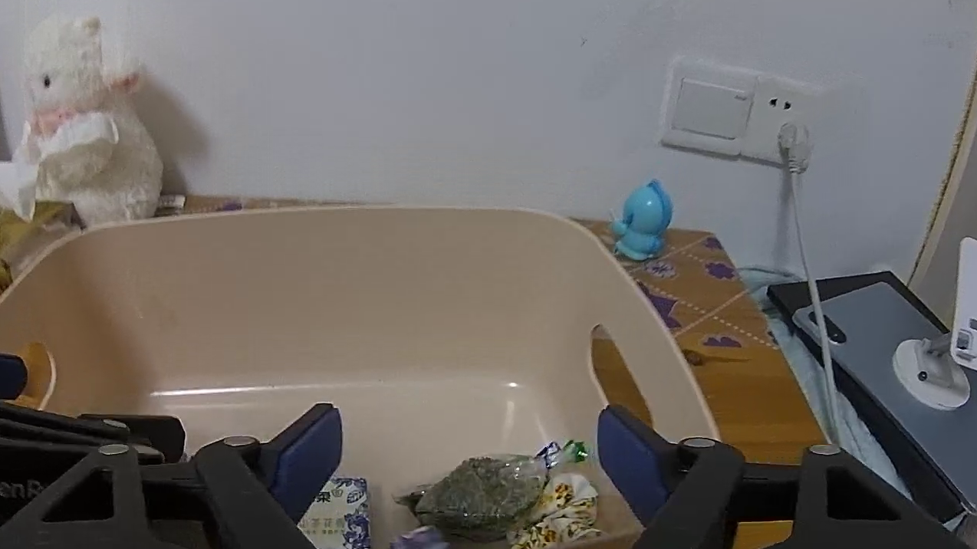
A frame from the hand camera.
[request] What's the span of the blue figurine along its longest direction? No need to be exact. Reply in plain English.
[reply] The length of the blue figurine is about 71 mm.
